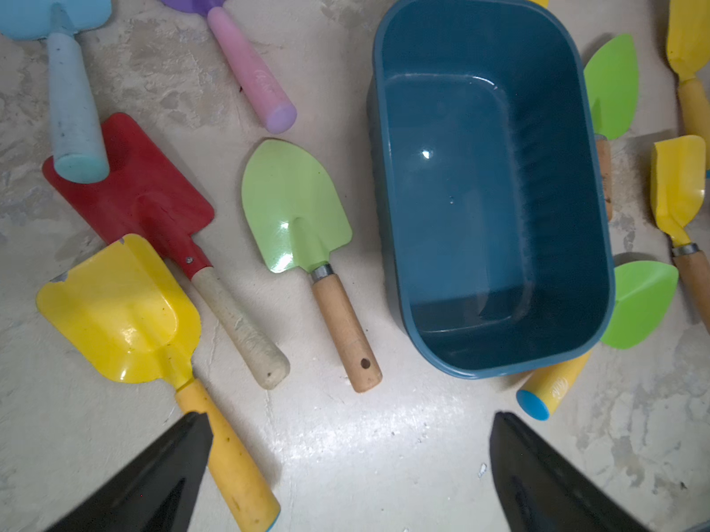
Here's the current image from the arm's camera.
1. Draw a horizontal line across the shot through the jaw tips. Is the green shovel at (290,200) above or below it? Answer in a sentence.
The green shovel at (290,200) appears above the jaw tips in the shot.
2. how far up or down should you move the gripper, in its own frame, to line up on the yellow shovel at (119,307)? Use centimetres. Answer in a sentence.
It's 2.5 centimetres down in the gripper's frame.
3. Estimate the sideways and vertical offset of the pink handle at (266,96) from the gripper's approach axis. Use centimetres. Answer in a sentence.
It's 5.8 centimetres left and 8.8 centimetres up.
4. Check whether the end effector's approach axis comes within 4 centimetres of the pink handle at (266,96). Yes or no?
No.
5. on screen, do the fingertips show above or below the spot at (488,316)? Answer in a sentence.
In the image, the fingertips are below the spot at (488,316).
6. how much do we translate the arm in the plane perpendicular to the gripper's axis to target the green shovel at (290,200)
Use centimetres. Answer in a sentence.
That's 4.7 centimetres left and 2.1 centimetres up.
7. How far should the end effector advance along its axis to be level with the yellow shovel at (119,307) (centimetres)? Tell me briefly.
9.5 centimetres forward.
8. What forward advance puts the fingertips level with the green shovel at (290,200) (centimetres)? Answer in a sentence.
I'd say 16.5 centimetres.
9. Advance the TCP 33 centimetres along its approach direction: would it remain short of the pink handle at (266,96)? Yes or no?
No.
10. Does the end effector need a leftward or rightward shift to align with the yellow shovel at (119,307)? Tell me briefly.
Should be left.
